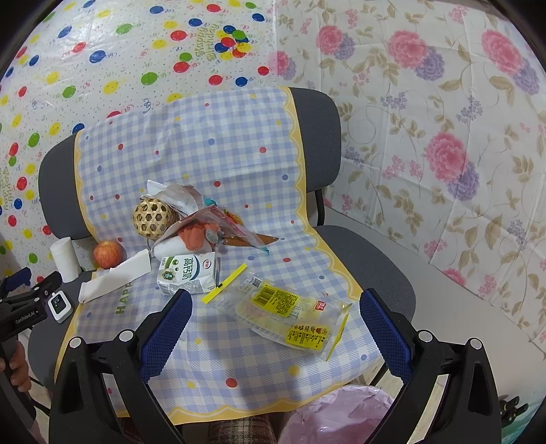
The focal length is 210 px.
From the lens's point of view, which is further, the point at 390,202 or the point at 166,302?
the point at 390,202

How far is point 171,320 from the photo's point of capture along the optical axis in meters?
0.08

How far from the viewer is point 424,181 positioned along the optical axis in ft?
1.31

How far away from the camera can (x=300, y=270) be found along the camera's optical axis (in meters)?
0.39

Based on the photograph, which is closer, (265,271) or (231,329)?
(231,329)

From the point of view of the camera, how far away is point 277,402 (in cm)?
22.1

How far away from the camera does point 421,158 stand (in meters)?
0.39

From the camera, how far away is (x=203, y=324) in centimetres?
28.0

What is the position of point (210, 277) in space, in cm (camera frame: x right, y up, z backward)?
(-10.4, -7.2, -32.3)

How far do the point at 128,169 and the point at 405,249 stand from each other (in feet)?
2.39

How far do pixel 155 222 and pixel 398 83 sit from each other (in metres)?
0.60

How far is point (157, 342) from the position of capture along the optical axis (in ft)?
0.22

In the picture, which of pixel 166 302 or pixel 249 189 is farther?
pixel 249 189

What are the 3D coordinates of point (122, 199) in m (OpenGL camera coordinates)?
(-0.351, 0.076, -0.388)

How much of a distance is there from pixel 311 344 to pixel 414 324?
0.52 m

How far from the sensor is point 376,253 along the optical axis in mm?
405

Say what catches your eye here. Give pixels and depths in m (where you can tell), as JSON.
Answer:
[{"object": "checked cloth", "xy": [239, 342], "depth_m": 0.262}, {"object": "white tissue pack", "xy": [114, 275], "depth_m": 0.377}, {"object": "toilet roll", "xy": [65, 260]}, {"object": "pink plastic bag", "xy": [341, 413]}, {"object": "small white charger", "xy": [60, 306]}, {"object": "red apple", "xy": [108, 254], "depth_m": 0.389}]

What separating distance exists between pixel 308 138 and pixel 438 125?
32.0 centimetres
